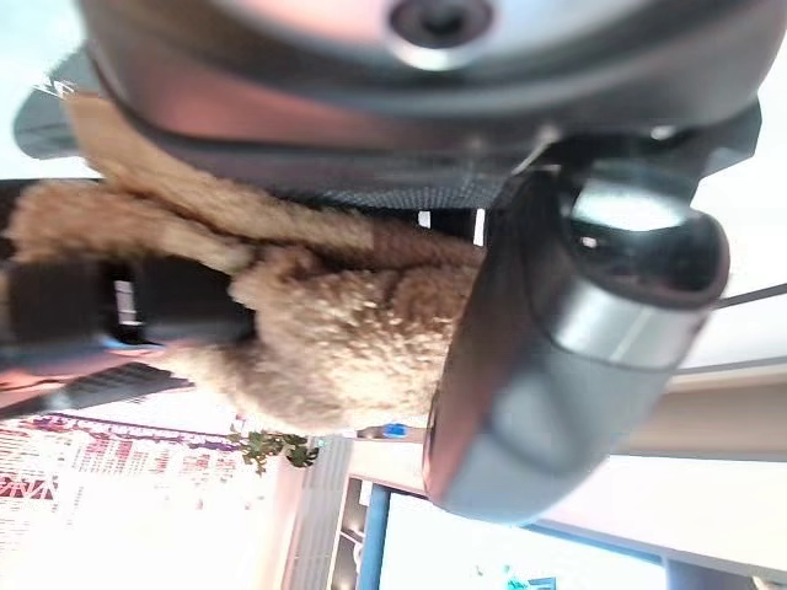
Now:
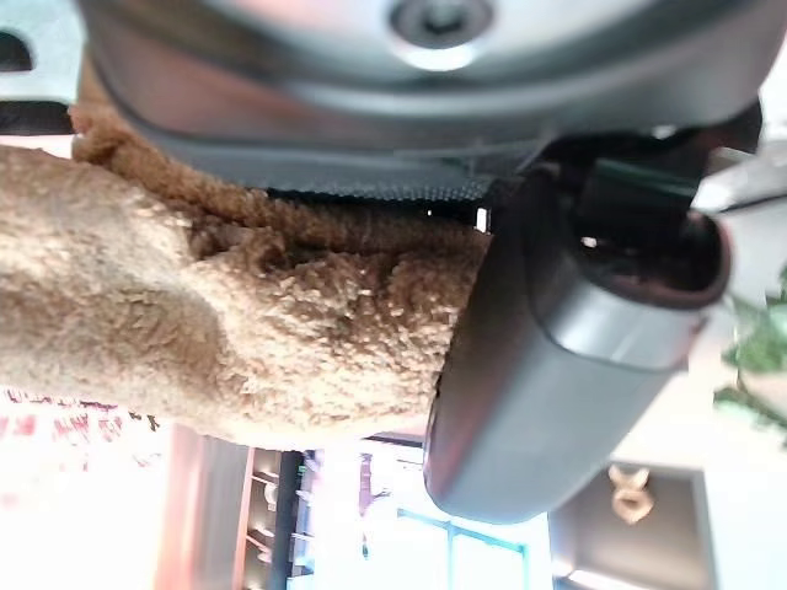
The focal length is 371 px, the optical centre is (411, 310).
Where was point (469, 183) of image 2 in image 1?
on the gripper
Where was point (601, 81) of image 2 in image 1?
on the gripper
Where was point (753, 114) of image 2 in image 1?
on the gripper
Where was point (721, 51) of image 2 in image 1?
on the gripper
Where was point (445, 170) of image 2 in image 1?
on the gripper
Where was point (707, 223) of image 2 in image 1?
on the gripper
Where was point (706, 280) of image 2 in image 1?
on the gripper
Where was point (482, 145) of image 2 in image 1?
on the gripper
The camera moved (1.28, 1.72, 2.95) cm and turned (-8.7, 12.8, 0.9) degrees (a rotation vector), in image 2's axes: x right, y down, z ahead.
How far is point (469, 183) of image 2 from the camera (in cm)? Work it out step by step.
Match in image 1: it moves with the camera, so can't triangulate
Depth ~ 7.9 cm
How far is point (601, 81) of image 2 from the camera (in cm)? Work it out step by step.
Match in image 1: it moves with the camera, so can't triangulate
Depth ~ 5.0 cm
